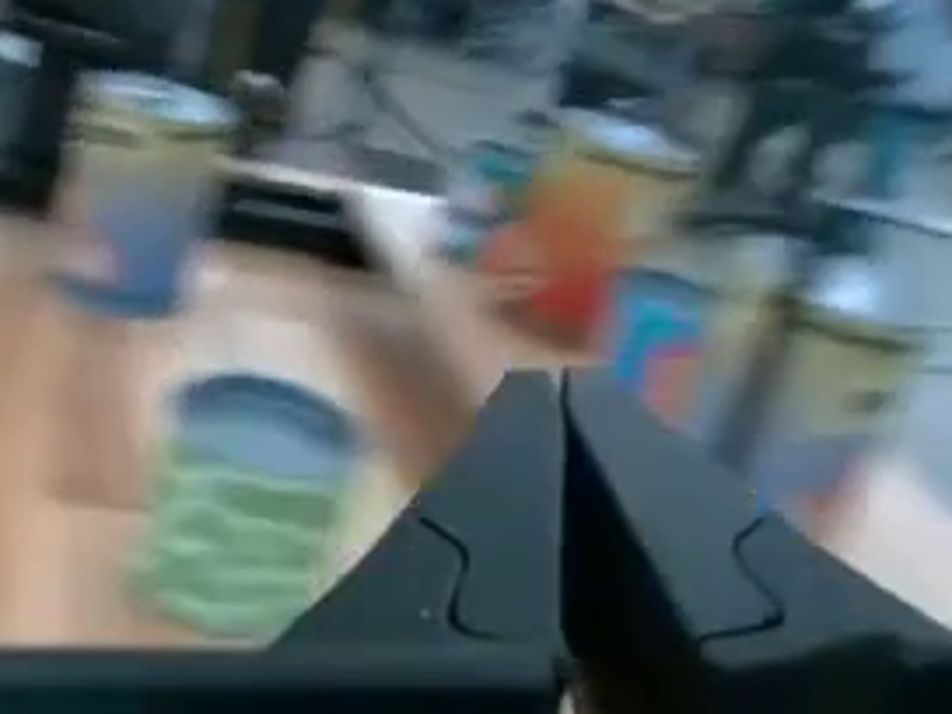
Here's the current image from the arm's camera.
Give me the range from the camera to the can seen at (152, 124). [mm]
508mm.
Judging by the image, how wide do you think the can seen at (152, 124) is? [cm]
Probably around 6.7cm.
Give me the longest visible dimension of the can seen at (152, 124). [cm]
11.2cm or so.
